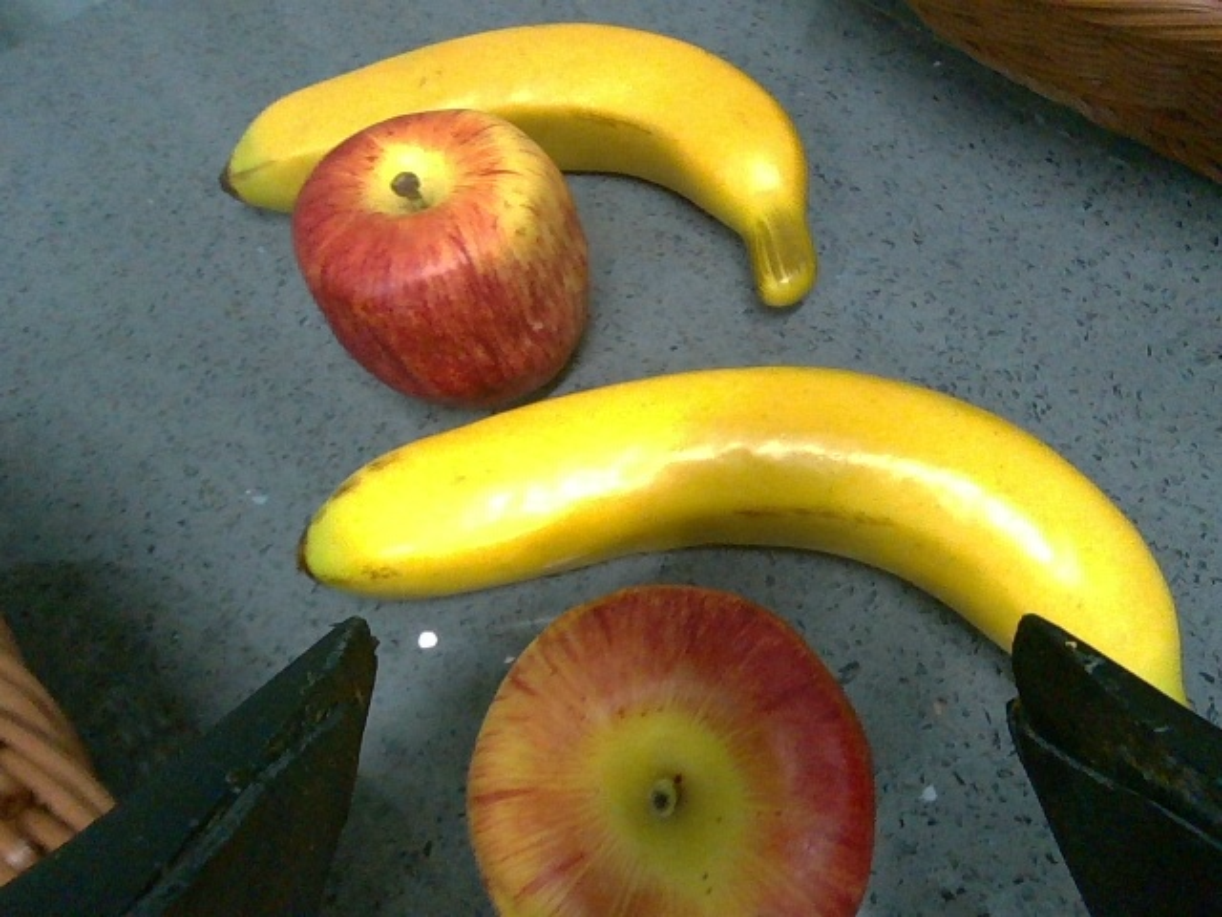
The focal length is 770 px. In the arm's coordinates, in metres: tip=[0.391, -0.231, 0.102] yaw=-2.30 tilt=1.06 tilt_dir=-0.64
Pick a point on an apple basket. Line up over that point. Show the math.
Apple basket: at (52, 793)
Going straight down, the gripper lands at: (683, 663)
Gap right in the picture ≈ -0.096 m
Gap up in the picture ≈ -0.019 m
Picture right, in the arm's axes = (cos(yaw), sin(yaw)) = (cos(-2.30), sin(-2.30)) = (-0.666, -0.746)
Picture up, in the arm's axes = (-sin(yaw), cos(yaw)) = (0.746, -0.666)
Move = gap right × picture right + gap up × picture up = -0.096 × (-0.666, -0.746) + (-0.019) × (0.746, -0.666) = (0.050, 0.084) m
Target = tip + move = (0.391, -0.231) + (0.050, 0.084) = (0.441, -0.147) m
Distance to move = √(0.050² + 0.084²) = 0.098 m
Already lined up (within 0.02 m)? 0.098 ≥ 0.02, so no
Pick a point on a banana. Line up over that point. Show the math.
Banana: at (892, 476)
Going straight down, the gripper lands at: (683, 663)
Gap right in the picture ≈ 0.043 m
Gap up in the picture ≈ 0.045 m
Picture right, in the arm's axes = (cos(yaw), sin(yaw)) = (cos(-2.30), sin(-2.30)) = (-0.666, -0.746)
Picture up, in the arm's axes = (-sin(yaw), cos(yaw)) = (0.746, -0.666)
Move = gap right × picture right + gap up × picture up = 0.043 × (-0.666, -0.746) + 0.045 × (0.746, -0.666) = (0.005, -0.062) m
Target = tip + move = (0.391, -0.231) + (0.005, -0.062) = (0.396, -0.293) m
Distance to move = √(0.005² + (-0.062)²) = 0.062 m
Already lined up (within 0.02 m)? 0.062 ≥ 0.02, so no
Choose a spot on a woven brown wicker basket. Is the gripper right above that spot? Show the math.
Woven brown wicker basket: at (1135, 65)
Going straight down, the gripper lands at: (683, 663)
Gap right in the picture ≈ 0.127 m
Gap up in the picture ≈ 0.166 m
Picture right, in the arm's axes = (cos(yaw), sin(yaw)) = (cos(-2.30), sin(-2.30)) = (-0.666, -0.746)
Picture up, in the arm's axes = (-sin(yaw), cos(yaw)) = (0.746, -0.666)
Move = gap right × picture right + gap up × picture up = 0.127 × (-0.666, -0.746) + 0.166 × (0.746, -0.666) = (0.039, -0.205) m
Target = tip + move = (0.391, -0.231) + (0.039, -0.205) = (0.430, -0.436) m
Distance to move = √(0.039² + (-0.205)²) = 0.209 m
Lined up (within 0.02 m)? 0.209 ≥ 0.02, so no
